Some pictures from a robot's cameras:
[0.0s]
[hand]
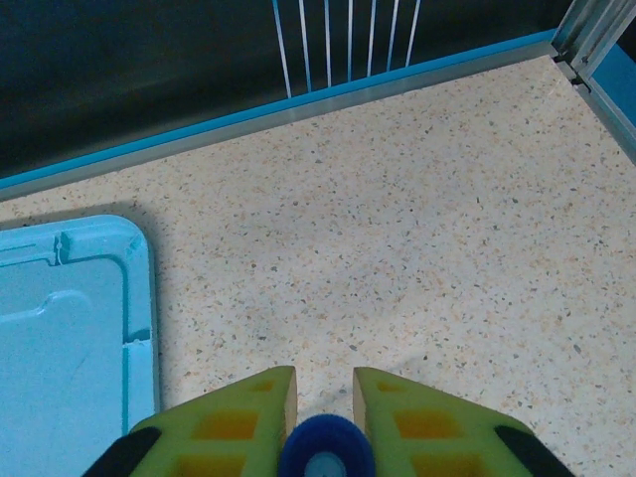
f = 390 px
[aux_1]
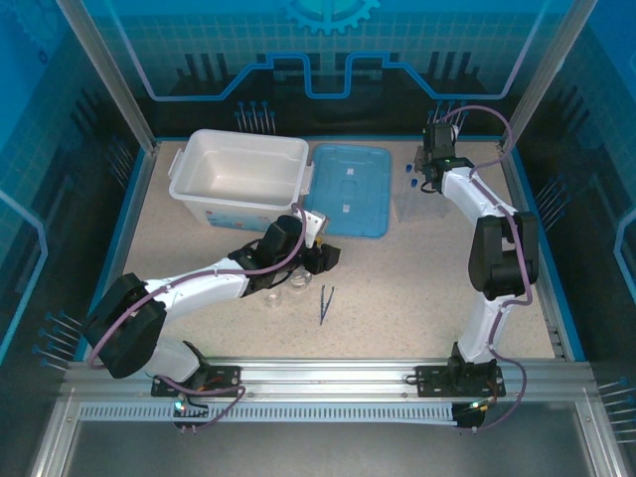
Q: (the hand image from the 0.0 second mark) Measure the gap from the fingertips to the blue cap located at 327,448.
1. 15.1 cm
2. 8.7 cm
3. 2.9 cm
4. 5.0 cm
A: 3.
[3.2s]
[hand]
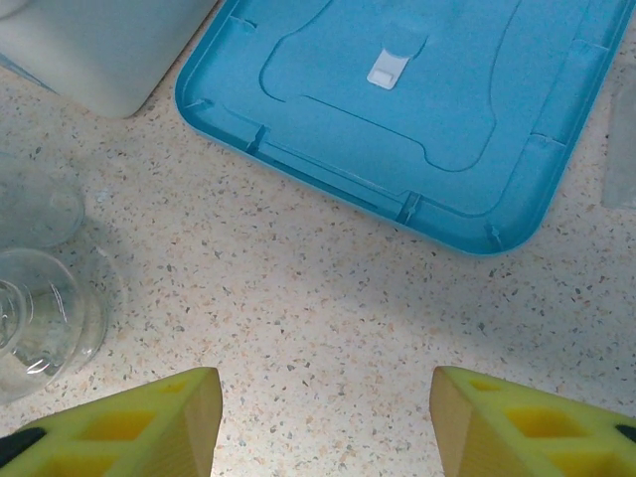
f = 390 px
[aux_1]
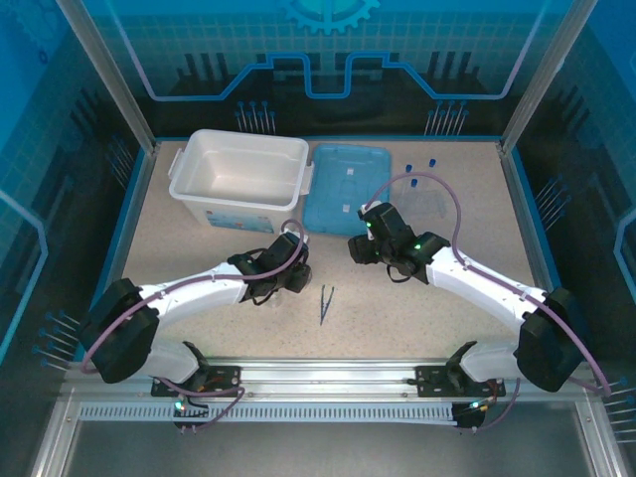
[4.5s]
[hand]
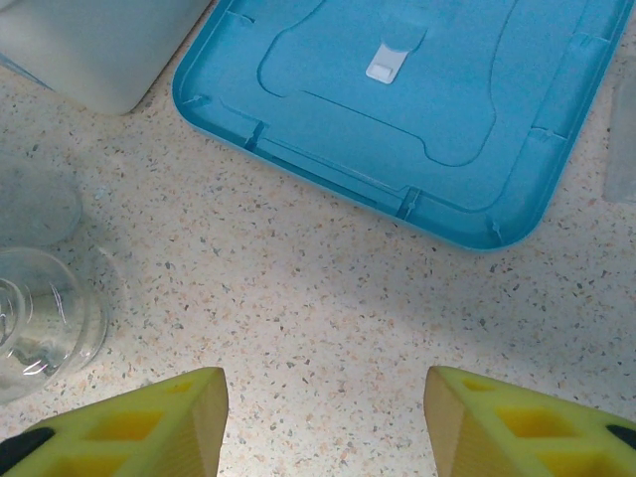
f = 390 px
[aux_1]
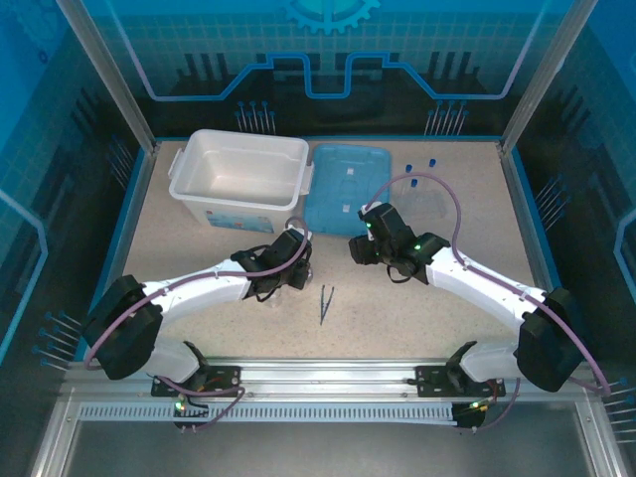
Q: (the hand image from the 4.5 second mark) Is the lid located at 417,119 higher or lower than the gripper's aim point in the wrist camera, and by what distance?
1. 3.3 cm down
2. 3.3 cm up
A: 2.
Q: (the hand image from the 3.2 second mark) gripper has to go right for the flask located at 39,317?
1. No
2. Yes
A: 1.
